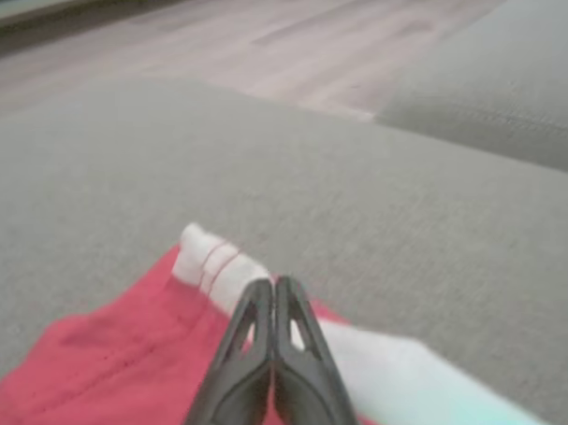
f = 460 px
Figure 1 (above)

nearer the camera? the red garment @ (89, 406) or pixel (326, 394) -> pixel (326, 394)
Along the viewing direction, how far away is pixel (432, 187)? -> about 264 millimetres
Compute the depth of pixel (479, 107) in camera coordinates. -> about 462 millimetres
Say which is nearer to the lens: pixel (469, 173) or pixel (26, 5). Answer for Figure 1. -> pixel (469, 173)
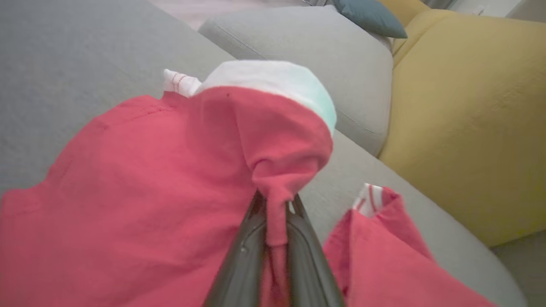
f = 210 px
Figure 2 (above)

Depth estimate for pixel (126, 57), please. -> about 223 millimetres
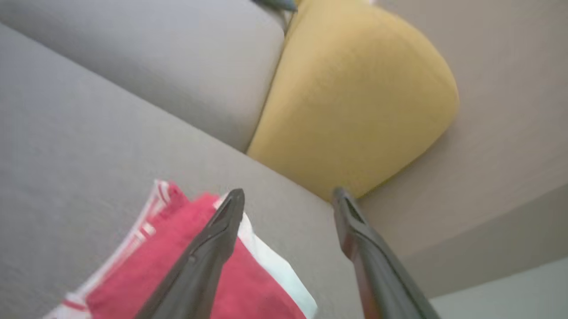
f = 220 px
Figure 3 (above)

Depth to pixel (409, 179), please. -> about 497 millimetres
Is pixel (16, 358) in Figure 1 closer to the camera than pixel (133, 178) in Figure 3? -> yes
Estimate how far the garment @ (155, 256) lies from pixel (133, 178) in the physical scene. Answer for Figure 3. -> about 115 millimetres
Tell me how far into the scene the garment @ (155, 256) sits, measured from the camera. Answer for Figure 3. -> about 194 millimetres
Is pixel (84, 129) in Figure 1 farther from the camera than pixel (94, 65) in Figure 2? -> yes
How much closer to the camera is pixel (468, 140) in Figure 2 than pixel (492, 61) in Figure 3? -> 87 millimetres
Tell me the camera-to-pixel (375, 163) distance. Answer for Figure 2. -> about 333 millimetres
